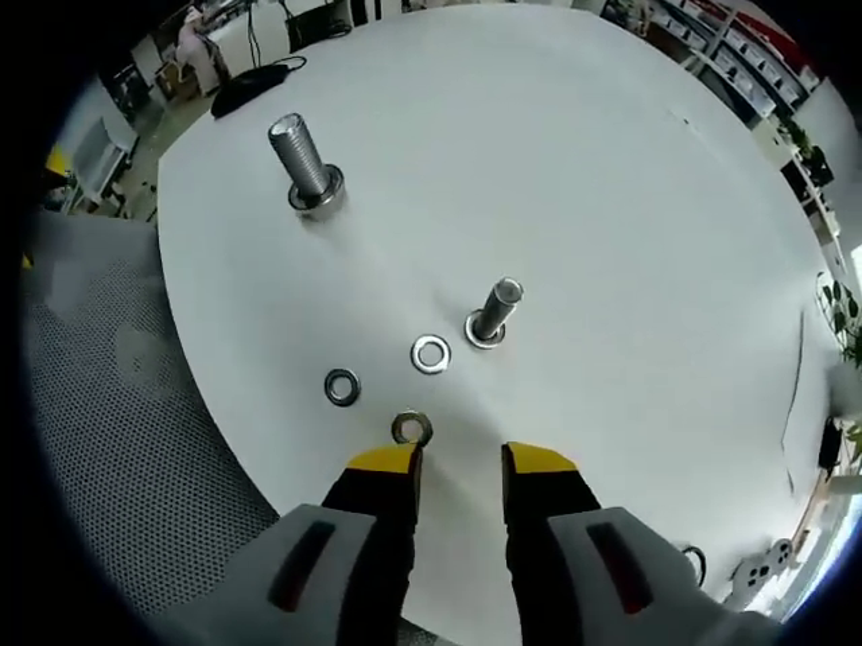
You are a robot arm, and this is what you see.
how wide would u say the small metal washer at <428, 339> is
I need it in millimetres. Roughly is fine.
Answer: 19 mm
camera to the small metal washer at <428, 339> distance pls
1) 214 mm
2) 138 mm
3) 333 mm
Answer: 2
